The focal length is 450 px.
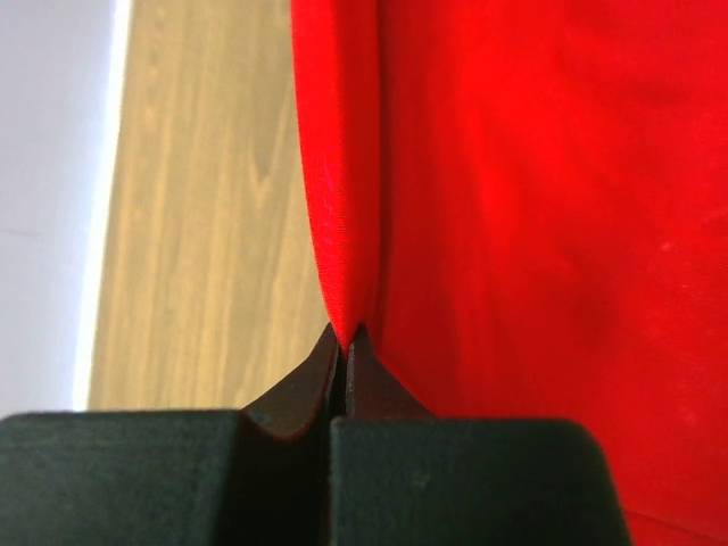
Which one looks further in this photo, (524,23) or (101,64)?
(101,64)

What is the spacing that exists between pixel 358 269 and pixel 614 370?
10.1 centimetres

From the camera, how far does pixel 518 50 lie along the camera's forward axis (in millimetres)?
170

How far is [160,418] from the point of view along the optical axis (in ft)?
0.112

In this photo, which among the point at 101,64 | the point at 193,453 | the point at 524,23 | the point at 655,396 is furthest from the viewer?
the point at 101,64

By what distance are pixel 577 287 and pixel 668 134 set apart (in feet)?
0.191

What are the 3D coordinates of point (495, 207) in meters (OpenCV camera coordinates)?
(0.051, -0.028, 0.178)

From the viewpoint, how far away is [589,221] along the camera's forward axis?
16.1cm

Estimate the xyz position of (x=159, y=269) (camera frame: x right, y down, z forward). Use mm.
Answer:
(-177, -8, 378)

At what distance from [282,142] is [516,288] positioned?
7.12 inches

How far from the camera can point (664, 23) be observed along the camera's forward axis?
14.3cm

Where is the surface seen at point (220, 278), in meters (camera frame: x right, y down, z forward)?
(-0.107, 0.000, 0.324)

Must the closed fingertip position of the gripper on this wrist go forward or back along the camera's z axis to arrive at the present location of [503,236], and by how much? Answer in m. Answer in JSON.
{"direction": "forward", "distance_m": 0.028}

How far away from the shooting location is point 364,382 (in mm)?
95

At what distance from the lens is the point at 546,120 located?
0.550 ft

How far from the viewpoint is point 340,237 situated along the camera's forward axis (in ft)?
0.406

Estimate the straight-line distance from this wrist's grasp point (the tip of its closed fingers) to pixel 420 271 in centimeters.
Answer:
4.5

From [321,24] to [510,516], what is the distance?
14.1cm

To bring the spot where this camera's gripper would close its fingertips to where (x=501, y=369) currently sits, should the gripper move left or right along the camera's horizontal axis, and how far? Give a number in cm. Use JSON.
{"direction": "right", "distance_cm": 6.0}

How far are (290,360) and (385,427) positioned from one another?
25.0cm

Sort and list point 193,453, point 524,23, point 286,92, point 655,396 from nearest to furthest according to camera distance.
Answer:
point 193,453 < point 655,396 < point 524,23 < point 286,92

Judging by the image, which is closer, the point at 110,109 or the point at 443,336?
the point at 443,336

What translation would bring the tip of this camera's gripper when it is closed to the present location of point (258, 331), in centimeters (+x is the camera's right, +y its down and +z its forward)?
(-6.5, 1.6, 14.6)

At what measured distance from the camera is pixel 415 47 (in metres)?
0.176

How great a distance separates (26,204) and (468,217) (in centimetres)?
44.3

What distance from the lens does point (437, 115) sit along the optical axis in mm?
180

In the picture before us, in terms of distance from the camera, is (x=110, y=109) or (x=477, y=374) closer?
(x=477, y=374)
